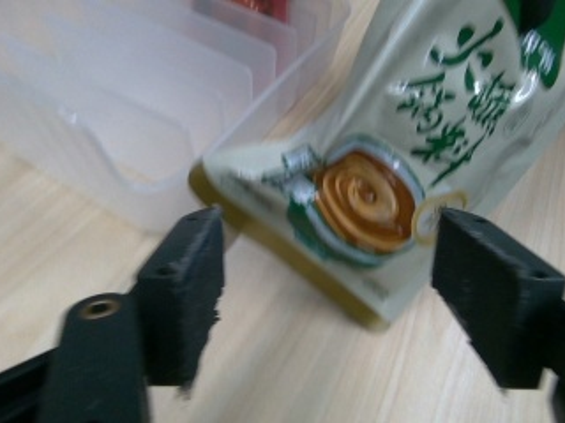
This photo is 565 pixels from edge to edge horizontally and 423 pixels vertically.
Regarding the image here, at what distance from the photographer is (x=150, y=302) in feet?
0.232

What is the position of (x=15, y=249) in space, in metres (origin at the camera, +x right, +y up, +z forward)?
(-0.139, -0.020, 0.203)

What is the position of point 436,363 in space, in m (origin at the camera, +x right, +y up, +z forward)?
(0.076, -0.075, 0.185)

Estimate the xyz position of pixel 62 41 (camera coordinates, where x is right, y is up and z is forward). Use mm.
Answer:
(-128, 100, 227)

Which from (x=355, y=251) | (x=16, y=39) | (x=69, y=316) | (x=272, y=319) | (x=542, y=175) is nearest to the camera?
(x=69, y=316)

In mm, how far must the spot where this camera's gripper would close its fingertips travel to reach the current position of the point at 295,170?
56

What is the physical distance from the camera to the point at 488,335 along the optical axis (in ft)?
0.259

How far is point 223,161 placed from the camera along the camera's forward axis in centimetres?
17.0

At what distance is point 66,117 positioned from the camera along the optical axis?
140 millimetres

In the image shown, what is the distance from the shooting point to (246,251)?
21.3cm

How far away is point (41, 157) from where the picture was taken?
20.5 cm

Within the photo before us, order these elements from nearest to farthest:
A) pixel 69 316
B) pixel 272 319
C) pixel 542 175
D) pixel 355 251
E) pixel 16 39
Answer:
pixel 69 316
pixel 355 251
pixel 272 319
pixel 16 39
pixel 542 175

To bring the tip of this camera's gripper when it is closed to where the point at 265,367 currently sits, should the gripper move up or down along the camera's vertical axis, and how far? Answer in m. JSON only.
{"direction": "down", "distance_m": 0.066}

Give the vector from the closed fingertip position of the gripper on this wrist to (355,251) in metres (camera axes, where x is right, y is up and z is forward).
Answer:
(0.017, -0.009, 0.049)

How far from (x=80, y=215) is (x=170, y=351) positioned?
0.173m

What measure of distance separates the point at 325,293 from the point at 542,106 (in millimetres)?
127

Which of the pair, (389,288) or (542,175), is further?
(542,175)

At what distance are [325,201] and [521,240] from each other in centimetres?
15.2

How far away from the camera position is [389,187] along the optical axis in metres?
0.155

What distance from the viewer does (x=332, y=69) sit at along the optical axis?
12.54 inches

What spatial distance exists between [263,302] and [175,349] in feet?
0.417

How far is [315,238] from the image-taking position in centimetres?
16.6

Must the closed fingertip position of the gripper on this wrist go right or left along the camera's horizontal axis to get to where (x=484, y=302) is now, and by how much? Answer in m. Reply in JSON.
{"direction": "right", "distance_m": 0.029}

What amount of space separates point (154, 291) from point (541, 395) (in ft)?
0.656

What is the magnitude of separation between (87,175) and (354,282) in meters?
0.135

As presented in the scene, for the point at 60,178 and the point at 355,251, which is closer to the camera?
the point at 355,251

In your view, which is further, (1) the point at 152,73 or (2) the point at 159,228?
(1) the point at 152,73
